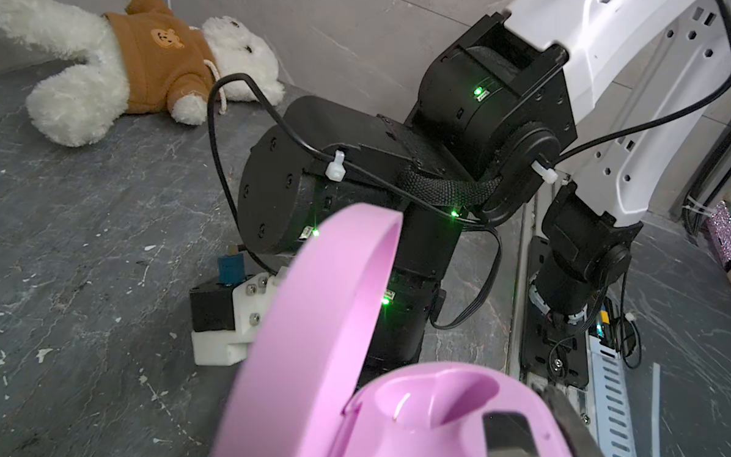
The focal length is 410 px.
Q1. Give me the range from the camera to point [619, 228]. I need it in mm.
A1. 341 mm

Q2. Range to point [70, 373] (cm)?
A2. 36.5 cm

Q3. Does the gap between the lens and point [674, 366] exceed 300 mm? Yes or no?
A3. yes

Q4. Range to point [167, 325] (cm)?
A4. 40.0 cm

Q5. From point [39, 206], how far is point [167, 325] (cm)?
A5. 19.2 cm

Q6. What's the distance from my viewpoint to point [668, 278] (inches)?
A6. 20.8 in

